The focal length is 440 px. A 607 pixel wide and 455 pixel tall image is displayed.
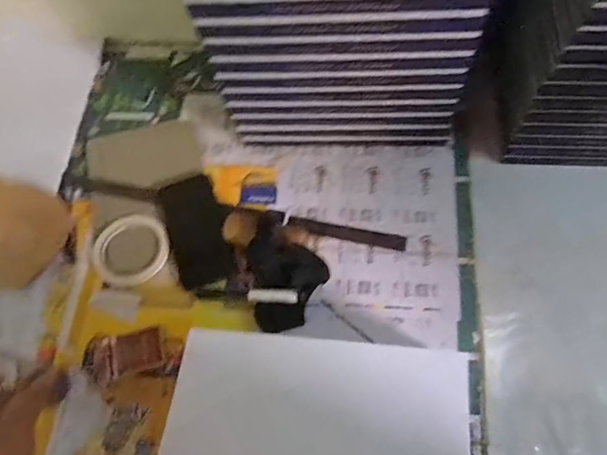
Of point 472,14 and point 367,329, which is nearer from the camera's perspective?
point 472,14

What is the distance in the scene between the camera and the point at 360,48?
483 millimetres

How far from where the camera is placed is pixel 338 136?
63.8 cm

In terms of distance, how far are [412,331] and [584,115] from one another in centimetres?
35.8

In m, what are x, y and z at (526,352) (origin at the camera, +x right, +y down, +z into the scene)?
(0.298, 0.166, 0.558)

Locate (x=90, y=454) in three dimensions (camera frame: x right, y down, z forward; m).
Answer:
(-0.245, 0.266, 0.542)

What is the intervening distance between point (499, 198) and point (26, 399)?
0.71 meters

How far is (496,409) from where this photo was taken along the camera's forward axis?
53.1 cm

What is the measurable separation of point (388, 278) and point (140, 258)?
33.6 centimetres

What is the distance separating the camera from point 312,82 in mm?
549

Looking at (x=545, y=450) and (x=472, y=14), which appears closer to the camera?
(x=472, y=14)

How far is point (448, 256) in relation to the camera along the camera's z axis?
57.0 centimetres

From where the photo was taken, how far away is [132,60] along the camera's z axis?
2.523 feet

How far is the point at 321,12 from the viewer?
17.51 inches

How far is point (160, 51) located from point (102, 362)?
50.0 centimetres

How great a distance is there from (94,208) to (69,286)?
115 mm

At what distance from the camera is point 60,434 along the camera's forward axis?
1.816 ft

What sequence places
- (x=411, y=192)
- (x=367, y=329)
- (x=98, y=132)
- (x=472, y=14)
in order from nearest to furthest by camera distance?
1. (x=472, y=14)
2. (x=367, y=329)
3. (x=411, y=192)
4. (x=98, y=132)

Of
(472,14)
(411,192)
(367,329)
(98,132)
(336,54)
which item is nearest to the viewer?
(472,14)

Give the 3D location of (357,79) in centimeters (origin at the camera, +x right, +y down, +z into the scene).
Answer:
(6.8, -17.9, 53.4)

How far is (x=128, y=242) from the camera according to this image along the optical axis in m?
0.63

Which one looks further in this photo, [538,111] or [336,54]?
[538,111]

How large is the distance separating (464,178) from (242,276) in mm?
338
